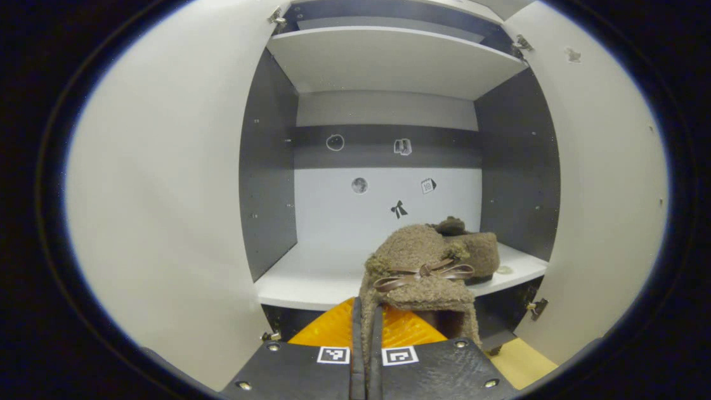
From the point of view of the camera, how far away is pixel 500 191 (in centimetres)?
39.9

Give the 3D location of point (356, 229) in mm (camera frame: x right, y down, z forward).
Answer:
(3, 79, 479)

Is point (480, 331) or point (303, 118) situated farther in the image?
point (303, 118)

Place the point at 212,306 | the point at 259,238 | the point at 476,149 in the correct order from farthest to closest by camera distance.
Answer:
the point at 476,149 → the point at 259,238 → the point at 212,306

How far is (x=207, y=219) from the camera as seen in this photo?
6.11 inches

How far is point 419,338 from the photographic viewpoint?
0.079 metres

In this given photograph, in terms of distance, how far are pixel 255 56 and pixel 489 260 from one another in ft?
1.460

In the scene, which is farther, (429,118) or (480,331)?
(429,118)

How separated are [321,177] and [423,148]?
0.262m

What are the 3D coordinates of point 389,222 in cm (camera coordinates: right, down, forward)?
(8.1, 6.3, 48.0)

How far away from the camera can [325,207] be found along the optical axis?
18.68 inches

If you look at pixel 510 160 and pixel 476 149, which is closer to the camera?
pixel 510 160

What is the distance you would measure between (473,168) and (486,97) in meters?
0.233

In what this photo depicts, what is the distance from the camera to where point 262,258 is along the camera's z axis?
293mm

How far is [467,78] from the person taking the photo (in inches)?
13.18

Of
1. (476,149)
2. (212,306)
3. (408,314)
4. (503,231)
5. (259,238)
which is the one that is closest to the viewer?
(408,314)

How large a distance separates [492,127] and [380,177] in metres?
0.332

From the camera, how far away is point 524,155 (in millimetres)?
305

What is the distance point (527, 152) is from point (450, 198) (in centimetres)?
24.0

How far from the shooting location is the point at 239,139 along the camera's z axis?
0.686 feet

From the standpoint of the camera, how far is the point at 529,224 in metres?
0.298

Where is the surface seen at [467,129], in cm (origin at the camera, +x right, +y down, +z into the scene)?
(30.7, -21.9, 46.4)

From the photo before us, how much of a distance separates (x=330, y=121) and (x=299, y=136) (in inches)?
3.35
